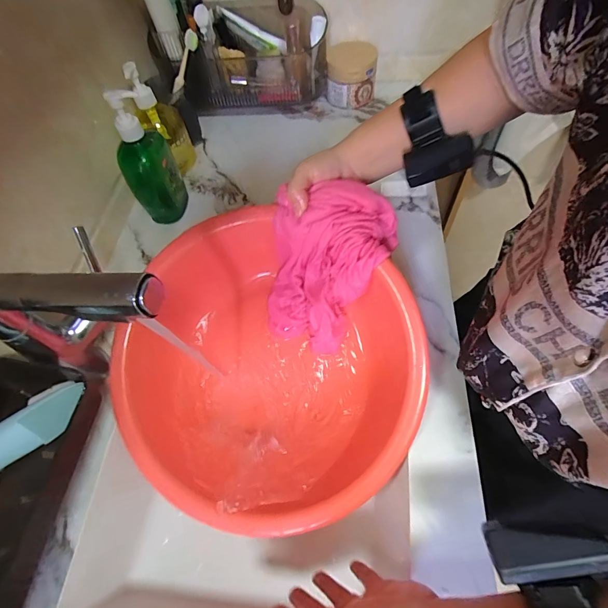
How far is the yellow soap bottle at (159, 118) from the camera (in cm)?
59.0
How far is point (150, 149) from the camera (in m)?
0.481
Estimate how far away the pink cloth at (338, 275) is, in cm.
44.7
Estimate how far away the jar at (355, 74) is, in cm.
69.1
